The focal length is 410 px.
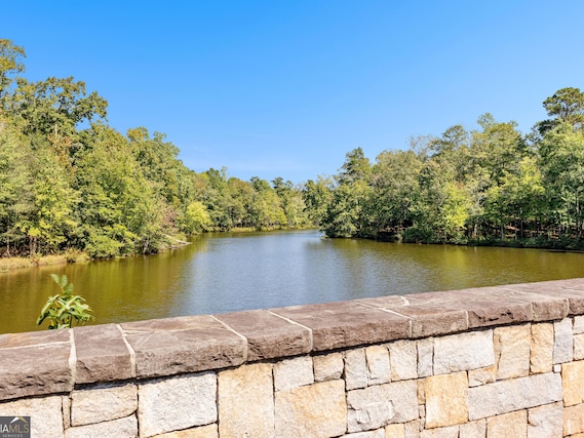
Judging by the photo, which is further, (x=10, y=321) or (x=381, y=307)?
(x=10, y=321)

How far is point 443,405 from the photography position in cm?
211

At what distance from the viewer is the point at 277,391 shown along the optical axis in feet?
5.88

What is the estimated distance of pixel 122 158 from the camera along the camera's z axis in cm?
3070

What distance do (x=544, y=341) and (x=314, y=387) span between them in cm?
141

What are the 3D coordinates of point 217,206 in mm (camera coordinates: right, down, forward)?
(-12359, -2029, 68171)

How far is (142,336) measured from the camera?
1.70 m

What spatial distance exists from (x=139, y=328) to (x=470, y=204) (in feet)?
131

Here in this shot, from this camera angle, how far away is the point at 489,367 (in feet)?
7.23

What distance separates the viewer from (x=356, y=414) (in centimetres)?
194

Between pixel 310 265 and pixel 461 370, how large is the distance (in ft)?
70.4

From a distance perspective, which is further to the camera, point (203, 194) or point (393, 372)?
point (203, 194)

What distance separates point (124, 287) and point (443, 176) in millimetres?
34349

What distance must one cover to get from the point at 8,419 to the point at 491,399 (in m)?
2.21

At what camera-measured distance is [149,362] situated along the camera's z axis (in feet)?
5.01

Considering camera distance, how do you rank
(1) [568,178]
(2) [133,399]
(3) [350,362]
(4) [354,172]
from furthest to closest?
(4) [354,172], (1) [568,178], (3) [350,362], (2) [133,399]

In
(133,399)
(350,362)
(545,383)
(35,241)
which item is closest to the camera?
(133,399)

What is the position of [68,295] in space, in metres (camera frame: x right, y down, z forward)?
(-1.95, 0.67, 3.60)

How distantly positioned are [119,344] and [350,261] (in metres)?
24.3

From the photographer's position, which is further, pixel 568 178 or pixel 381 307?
pixel 568 178

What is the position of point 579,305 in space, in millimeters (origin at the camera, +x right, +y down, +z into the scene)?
(1665, 499, 2386)

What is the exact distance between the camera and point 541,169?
34.8m

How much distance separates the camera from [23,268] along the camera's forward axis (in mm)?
21442
